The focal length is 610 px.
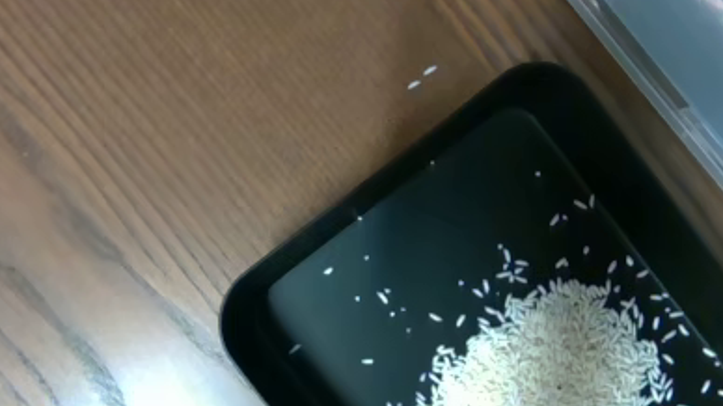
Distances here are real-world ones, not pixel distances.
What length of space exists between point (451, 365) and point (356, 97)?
135 millimetres

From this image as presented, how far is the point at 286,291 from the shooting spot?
28.0 centimetres

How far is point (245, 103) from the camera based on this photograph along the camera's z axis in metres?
0.290

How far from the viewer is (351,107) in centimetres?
29.2

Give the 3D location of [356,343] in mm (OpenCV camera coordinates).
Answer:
(-2, 66, 280)

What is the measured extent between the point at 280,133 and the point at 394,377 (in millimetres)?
127

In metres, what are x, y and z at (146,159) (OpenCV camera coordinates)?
(-0.102, -0.020, 0.284)

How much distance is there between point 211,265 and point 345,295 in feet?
0.212

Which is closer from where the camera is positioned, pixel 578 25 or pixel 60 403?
pixel 60 403

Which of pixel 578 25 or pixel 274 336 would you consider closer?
pixel 274 336

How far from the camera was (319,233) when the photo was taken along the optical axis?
11.09 inches

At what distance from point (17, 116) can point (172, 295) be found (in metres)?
0.111

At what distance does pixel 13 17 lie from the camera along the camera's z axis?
0.942 ft

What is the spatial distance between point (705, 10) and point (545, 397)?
7.98 inches

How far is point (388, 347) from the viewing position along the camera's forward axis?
0.281 m

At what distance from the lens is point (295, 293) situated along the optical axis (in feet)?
0.919

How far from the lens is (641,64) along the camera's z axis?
0.302 m

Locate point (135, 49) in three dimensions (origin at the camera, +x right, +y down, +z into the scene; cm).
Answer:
(-10.7, -7.3, 28.9)

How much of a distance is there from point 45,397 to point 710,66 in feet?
1.164

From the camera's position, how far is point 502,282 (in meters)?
0.287
